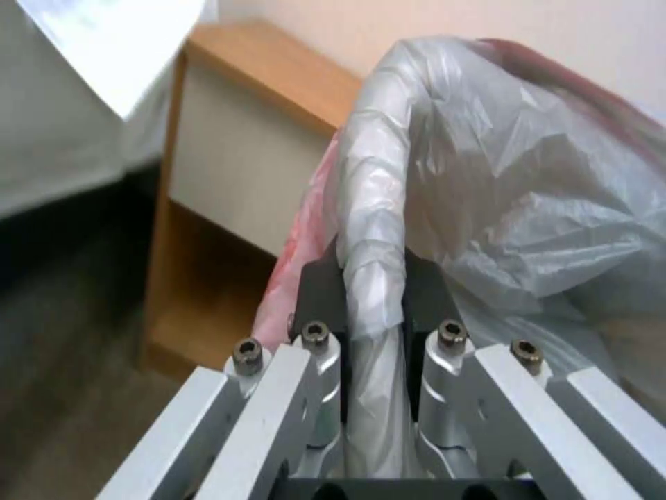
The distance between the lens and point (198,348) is 58.8 centimeters.
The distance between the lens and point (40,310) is 56.2 centimeters.
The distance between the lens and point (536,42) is 61.6 centimeters.
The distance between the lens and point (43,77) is 23.2 centimeters.
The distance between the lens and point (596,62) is 61.3 centimeters.
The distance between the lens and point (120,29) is 16.1 centimeters.
